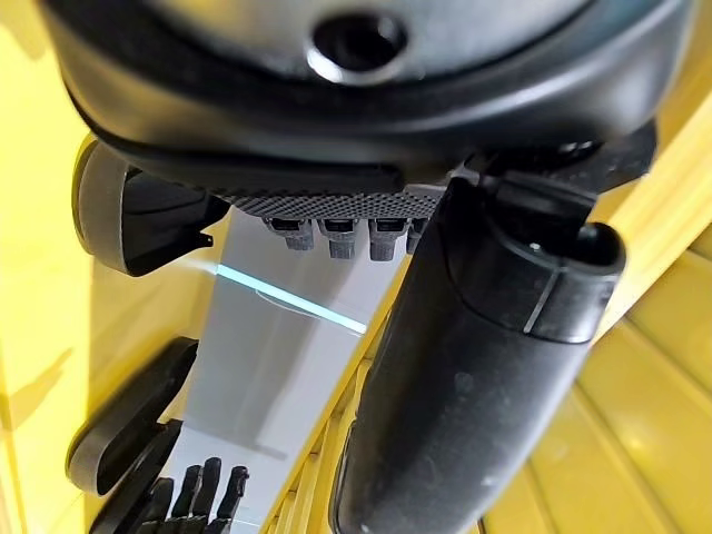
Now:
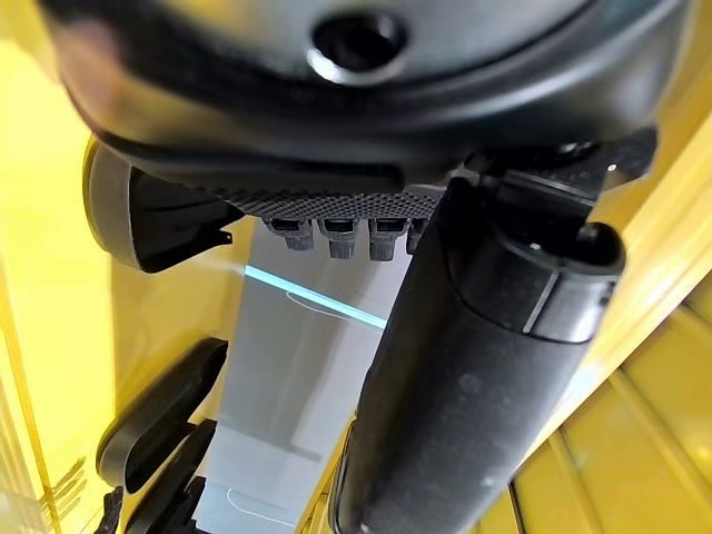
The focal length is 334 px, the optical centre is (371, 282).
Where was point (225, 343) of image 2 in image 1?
[195, 342]
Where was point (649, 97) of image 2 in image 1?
on the gripper
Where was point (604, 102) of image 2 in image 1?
on the gripper
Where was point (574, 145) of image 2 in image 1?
on the gripper
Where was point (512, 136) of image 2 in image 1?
on the gripper
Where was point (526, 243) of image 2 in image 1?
on the gripper
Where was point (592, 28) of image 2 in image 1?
on the gripper
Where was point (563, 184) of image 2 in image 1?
on the gripper
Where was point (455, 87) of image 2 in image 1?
on the gripper
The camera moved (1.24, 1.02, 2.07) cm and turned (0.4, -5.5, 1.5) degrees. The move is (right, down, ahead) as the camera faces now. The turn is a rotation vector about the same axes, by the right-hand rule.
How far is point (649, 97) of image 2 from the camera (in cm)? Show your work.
In image 1: it moves with the camera, so can't triangulate
Depth ≈ 5.0 cm
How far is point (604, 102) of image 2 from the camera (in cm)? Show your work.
In image 1: it moves with the camera, so can't triangulate
Depth ≈ 4.9 cm
